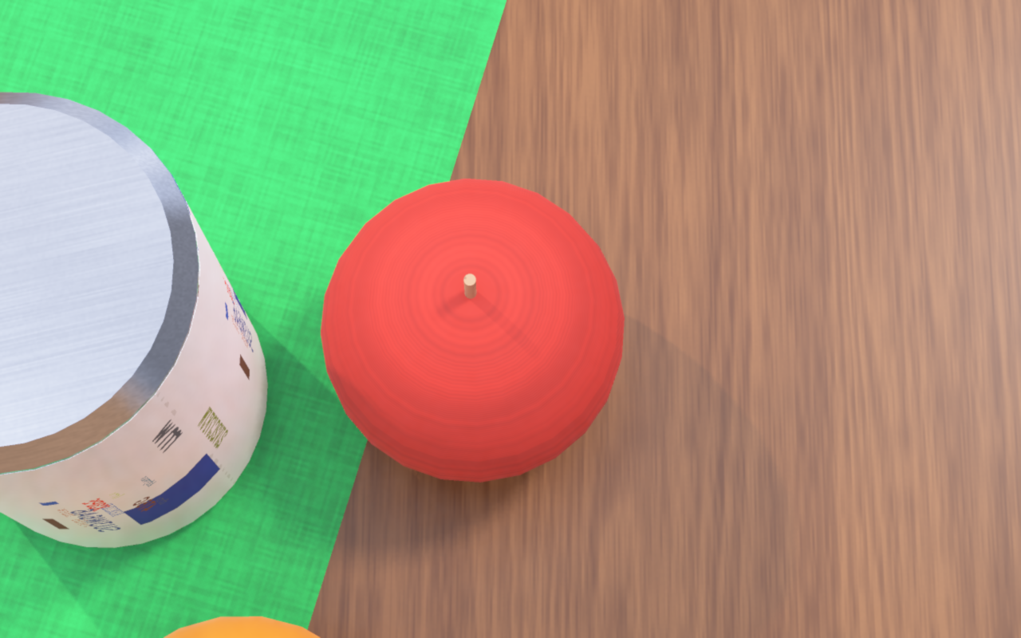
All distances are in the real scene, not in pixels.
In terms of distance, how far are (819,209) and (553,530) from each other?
0.344 ft

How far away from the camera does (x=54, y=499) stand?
0.357 metres

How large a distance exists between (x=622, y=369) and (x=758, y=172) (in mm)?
62

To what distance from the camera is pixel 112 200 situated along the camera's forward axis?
0.335 m

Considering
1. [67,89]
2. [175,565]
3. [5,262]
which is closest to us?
[5,262]

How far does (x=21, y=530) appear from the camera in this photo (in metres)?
0.430

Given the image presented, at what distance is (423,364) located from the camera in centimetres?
37.9

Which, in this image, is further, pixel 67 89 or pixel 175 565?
pixel 67 89

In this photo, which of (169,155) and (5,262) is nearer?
(5,262)

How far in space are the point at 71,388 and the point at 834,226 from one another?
206 millimetres

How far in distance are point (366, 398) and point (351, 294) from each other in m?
0.023

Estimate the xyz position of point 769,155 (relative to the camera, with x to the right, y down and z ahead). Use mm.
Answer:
(65, -41, 455)

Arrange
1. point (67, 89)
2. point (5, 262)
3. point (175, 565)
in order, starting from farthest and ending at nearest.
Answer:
point (67, 89), point (175, 565), point (5, 262)

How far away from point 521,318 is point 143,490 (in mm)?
87

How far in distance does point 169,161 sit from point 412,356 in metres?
0.109

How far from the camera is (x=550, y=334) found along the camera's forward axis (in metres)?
0.382

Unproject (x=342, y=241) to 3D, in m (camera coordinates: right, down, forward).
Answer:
(-0.042, -0.019, 0.448)

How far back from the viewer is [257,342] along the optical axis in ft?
1.399

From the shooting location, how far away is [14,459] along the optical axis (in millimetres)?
325

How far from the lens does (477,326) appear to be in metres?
0.378

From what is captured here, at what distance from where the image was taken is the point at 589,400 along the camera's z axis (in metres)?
0.394

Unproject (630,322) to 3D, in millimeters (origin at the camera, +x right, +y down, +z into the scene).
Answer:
(30, 1, 444)
